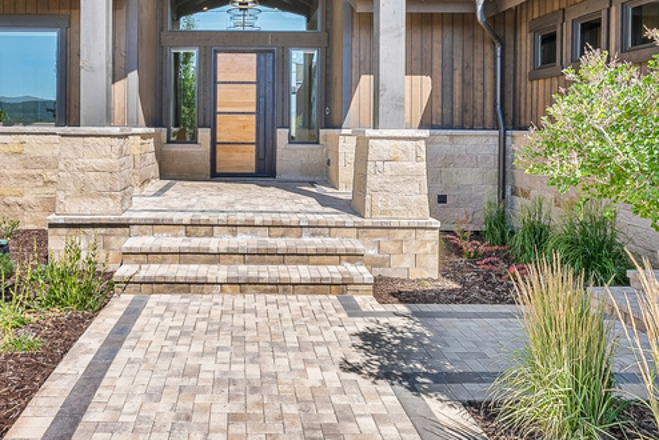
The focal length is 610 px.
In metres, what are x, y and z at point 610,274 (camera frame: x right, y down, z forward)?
(2.72, 0.47, 6.72)

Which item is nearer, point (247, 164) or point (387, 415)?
point (387, 415)

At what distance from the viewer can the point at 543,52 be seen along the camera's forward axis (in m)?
9.40

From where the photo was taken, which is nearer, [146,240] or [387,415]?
[387,415]

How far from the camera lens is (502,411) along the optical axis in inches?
145

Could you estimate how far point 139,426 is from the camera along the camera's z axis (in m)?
3.36

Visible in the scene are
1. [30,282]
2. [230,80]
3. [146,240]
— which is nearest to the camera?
[30,282]

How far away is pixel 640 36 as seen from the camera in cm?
729

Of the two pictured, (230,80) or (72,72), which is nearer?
(72,72)

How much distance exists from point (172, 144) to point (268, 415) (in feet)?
25.4

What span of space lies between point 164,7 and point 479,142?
576 centimetres

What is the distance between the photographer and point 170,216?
653 cm

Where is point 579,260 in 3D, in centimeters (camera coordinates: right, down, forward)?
(250, 35, 688)

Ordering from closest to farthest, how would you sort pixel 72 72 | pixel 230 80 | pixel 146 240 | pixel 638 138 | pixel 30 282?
pixel 638 138
pixel 30 282
pixel 146 240
pixel 72 72
pixel 230 80

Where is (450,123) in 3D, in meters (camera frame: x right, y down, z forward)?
(1.93, -1.65, 10.35)

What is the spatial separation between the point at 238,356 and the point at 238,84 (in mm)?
7033

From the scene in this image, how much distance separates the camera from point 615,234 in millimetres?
7107

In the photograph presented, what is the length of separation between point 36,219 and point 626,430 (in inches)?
283

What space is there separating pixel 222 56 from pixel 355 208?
4653mm

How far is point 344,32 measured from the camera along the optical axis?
9613mm

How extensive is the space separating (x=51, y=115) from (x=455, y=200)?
6.36m

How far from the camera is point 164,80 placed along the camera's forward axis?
10268 mm

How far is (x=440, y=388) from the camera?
4118mm
